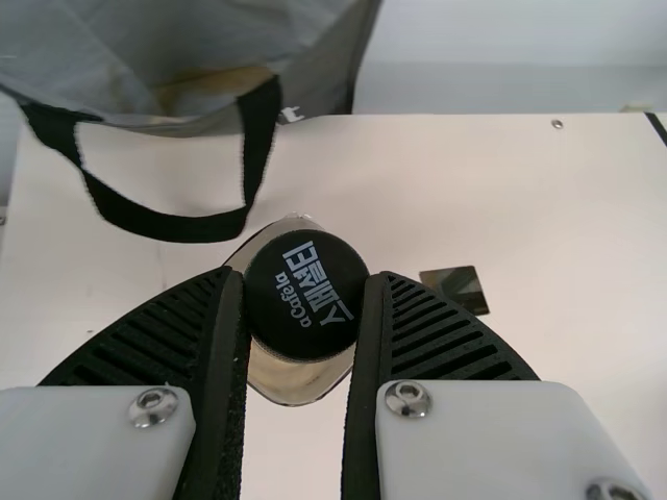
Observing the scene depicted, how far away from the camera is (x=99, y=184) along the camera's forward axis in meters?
0.258

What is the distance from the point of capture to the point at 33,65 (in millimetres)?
277

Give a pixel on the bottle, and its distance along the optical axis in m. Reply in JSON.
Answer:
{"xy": [304, 297], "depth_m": 0.118}

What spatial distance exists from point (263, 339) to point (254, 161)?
0.158 metres

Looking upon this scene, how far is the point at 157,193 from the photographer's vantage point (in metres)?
0.383

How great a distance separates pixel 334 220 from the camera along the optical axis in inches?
15.97

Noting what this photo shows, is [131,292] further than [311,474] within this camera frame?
Yes

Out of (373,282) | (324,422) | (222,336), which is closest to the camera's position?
(222,336)

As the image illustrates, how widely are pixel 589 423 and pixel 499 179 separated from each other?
1.463ft

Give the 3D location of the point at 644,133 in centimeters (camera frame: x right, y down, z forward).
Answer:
(42.9, -15.2, 55.6)

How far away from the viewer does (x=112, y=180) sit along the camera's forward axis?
38.0cm

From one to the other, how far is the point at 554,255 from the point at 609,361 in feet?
0.379

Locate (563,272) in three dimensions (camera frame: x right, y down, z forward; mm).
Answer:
(244, 31, 429)

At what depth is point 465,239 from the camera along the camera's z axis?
1.394 ft

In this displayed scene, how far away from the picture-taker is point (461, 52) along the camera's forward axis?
665mm

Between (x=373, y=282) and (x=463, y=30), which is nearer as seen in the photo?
(x=373, y=282)

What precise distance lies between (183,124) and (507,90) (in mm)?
715

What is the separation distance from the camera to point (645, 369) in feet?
1.304
